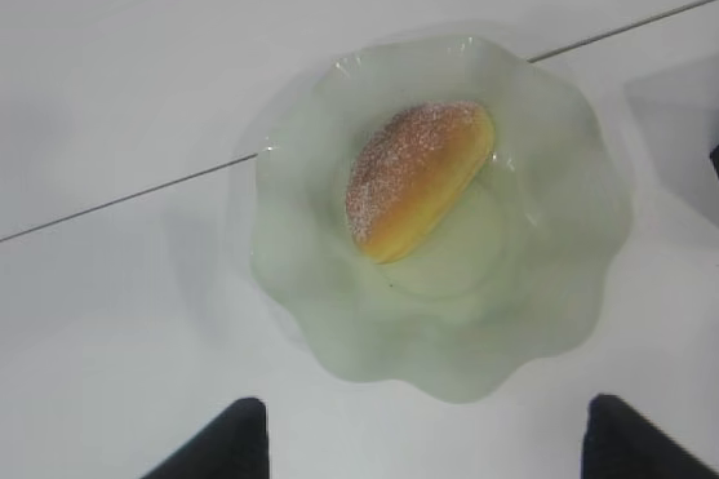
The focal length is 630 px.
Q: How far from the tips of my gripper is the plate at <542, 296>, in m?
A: 0.278
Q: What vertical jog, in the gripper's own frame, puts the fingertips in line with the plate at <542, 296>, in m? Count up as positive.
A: -0.079
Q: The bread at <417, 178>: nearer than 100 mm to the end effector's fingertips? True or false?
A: false
